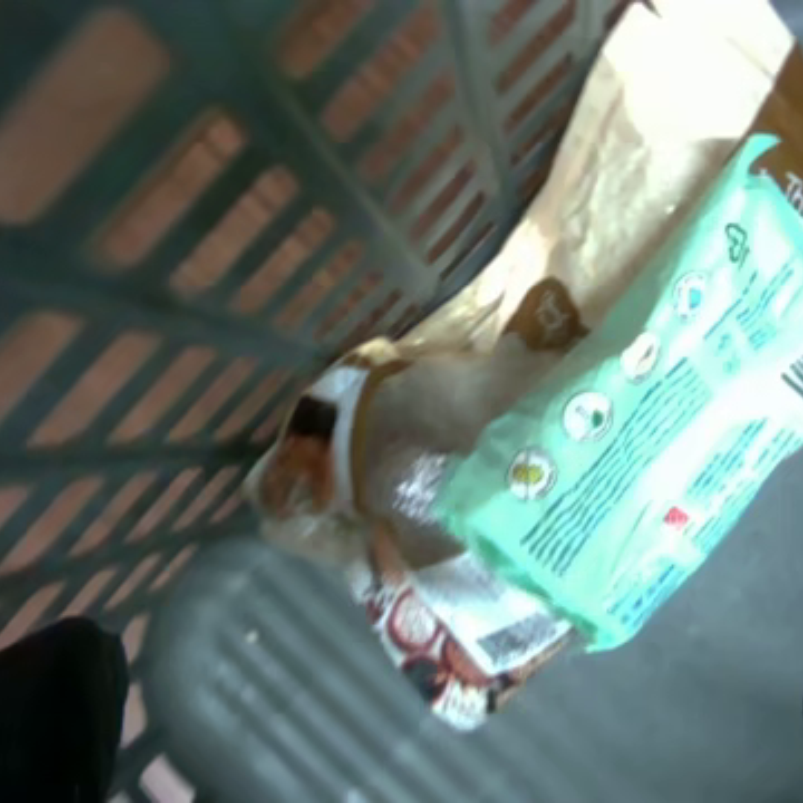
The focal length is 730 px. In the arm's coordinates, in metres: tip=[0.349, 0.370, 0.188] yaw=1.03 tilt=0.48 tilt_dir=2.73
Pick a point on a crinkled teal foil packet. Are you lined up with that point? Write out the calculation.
Crinkled teal foil packet: pixel (596, 494)
Going straight down, the gripper lands at: (475, 549)
Gap right in the picture ≈ 0.029 m
Gap up in the picture ≈ 0.013 m
Picture right, in the arm's axes = (cos(yaw), sin(yaw)) = (cos(1.03), sin(1.03)) = (0.515, 0.857)
Picture up, in the arm's axes = (-sin(yaw), cos(yaw)) = (-0.857, 0.515)
Move = gap right · picture right + gap up · picture up = 0.029 · (0.515, 0.857) + 0.013 · (-0.857, 0.515) = (0.004, 0.032) m
New position = tip + move = (0.349, 0.370) + (0.004, 0.032) = (0.353, 0.402) m
Length of the move = √(0.004² + 0.032²) = 0.032 m
Lined up (within 0.02 m)? 0.032 ≥ 0.02, so no
